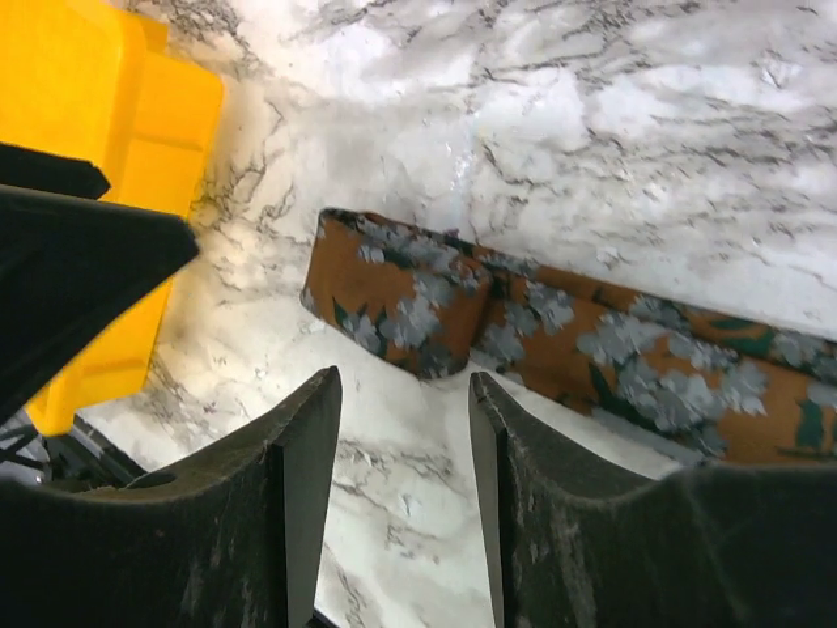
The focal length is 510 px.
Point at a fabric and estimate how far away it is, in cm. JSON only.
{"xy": [736, 389], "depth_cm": 14.3}
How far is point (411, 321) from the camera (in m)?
0.165
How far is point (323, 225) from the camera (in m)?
0.190
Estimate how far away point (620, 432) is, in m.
0.173
